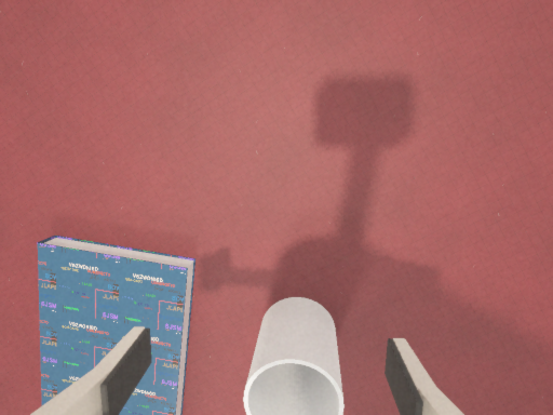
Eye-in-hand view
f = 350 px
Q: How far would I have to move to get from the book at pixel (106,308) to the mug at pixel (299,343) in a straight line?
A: The distance is about 18.9 centimeters.
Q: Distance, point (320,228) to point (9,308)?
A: About 33.4 centimeters, straight-line.
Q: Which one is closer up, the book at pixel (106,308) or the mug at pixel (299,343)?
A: It's the mug.
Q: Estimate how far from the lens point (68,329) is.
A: 34.0 centimeters, roughly.
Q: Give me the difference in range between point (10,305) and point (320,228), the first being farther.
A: by 5.1 centimeters
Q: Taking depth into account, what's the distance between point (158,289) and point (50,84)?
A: Roughly 20.4 centimeters.
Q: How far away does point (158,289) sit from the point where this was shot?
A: 32.1 centimeters, roughly.
